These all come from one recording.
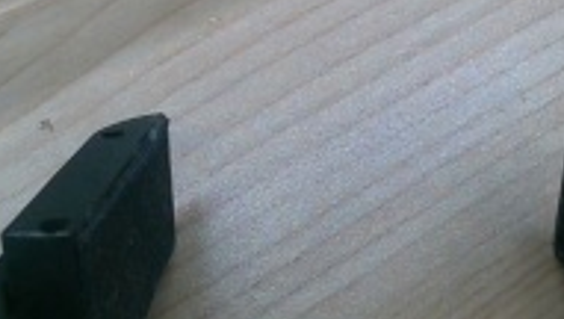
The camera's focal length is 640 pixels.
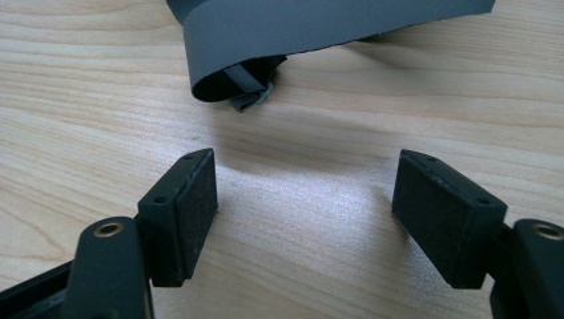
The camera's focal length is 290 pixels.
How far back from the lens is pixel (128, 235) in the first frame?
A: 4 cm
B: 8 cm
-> B
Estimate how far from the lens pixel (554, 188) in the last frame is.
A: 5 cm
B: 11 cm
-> B
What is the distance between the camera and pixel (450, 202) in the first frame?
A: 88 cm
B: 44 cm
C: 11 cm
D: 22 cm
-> C
